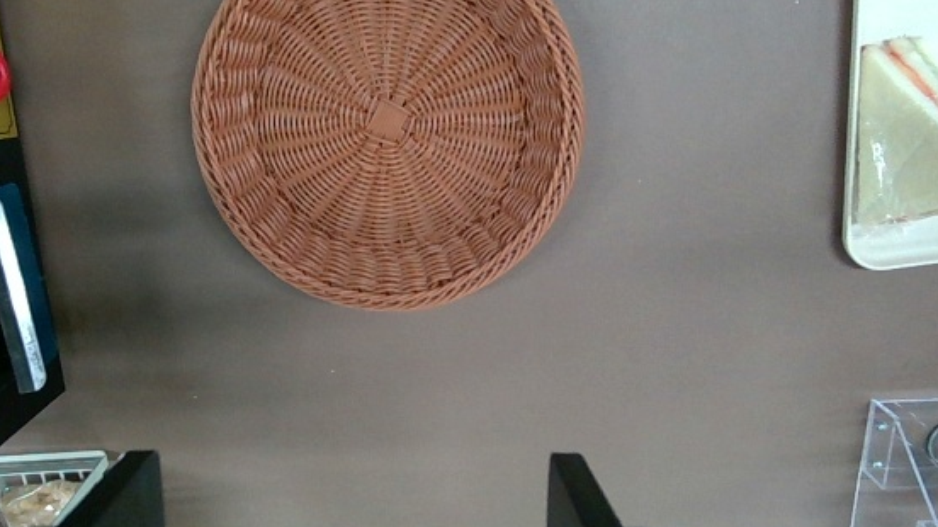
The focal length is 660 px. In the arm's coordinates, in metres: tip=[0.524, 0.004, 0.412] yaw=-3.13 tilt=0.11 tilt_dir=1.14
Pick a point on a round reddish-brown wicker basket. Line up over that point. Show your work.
Round reddish-brown wicker basket: at (391, 111)
Going straight down, the gripper lands at: (413, 190)
Error right in the image ≈ -0.017 m
Error up in the image ≈ 0.064 m
Image right, in the arm's axes = (cos(yaw), sin(yaw)) = (cos(-3.13), sin(-3.13)) = (-1.000, -0.012)
Image up, in the arm's axes = (-sin(yaw), cos(yaw)) = (0.012, -1.000)
Move = error right × image right + error up × image up = -0.017 × (-1.000, -0.012) + 0.064 × (0.012, -1.000) = (0.018, -0.064) m
Goal = tip + move = (0.524, 0.004) + (0.018, -0.064) = (0.542, -0.060) m
Distance to move = √(0.018² + (-0.064)²) = 0.066 m
Lined up before the move (within 0.02 m)? 0.066 ≥ 0.02, so no
